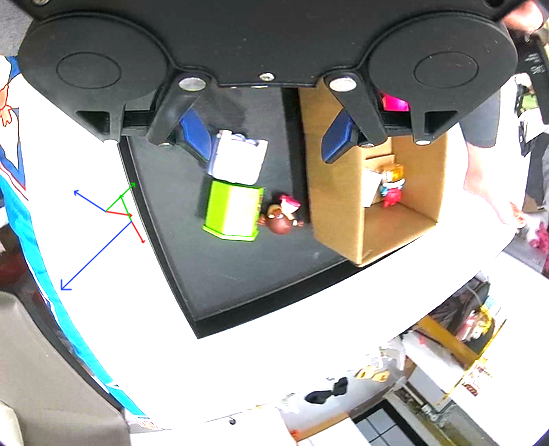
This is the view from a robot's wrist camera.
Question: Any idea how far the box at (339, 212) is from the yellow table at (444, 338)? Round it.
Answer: 50 in

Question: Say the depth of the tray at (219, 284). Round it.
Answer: 11 in

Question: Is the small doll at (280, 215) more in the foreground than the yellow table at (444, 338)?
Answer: Yep

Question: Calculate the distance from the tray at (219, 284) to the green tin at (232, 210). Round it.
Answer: 4 in

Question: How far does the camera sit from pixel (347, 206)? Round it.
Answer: 9 in

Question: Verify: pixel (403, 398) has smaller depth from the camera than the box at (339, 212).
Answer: Nope

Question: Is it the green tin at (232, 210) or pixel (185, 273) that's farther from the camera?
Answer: Pixel (185, 273)

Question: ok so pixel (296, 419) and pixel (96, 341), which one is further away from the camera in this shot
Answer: Pixel (296, 419)

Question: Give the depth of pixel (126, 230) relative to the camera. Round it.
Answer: 9 in

